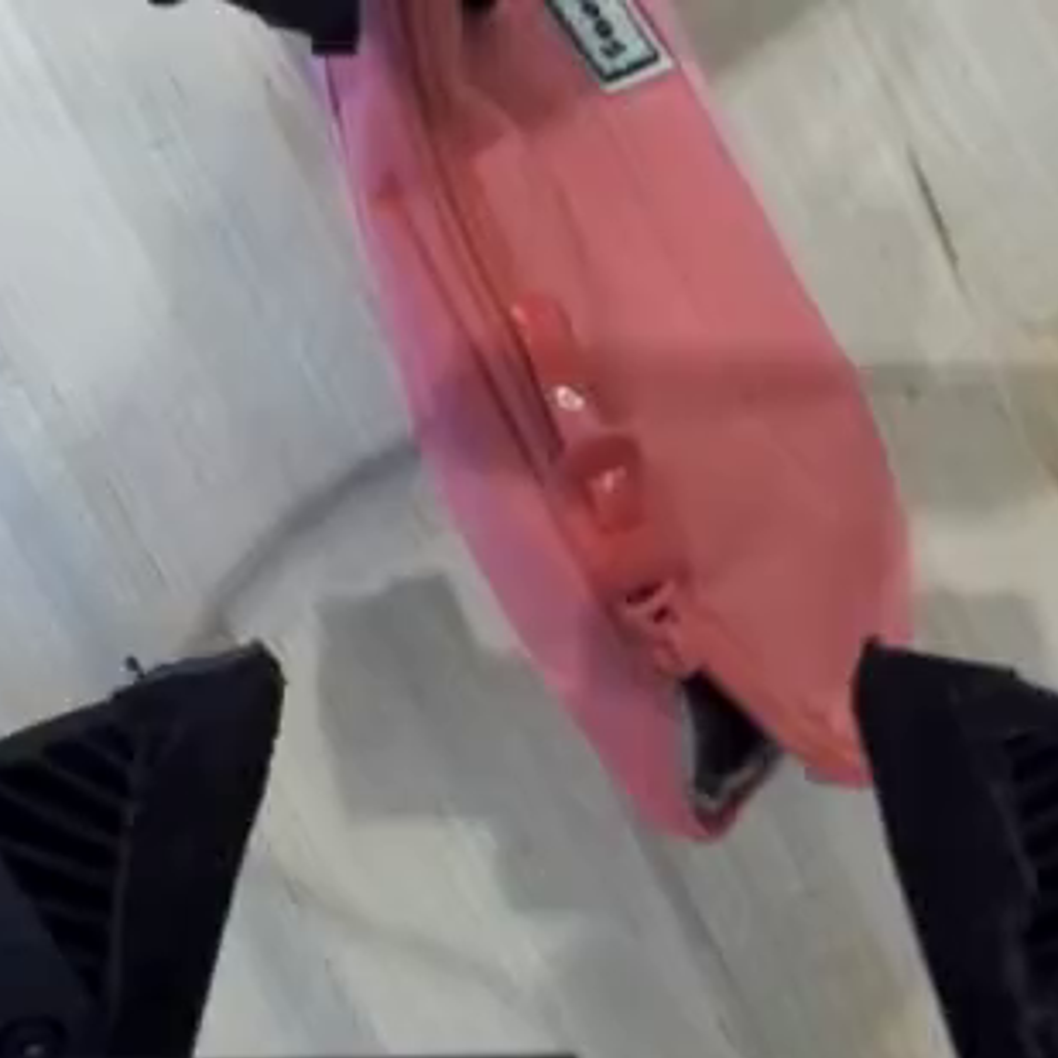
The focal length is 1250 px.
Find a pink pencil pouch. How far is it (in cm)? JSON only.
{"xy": [648, 433], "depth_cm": 24.3}
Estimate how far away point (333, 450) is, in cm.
32.5
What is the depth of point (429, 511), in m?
0.327
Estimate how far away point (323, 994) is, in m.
0.355
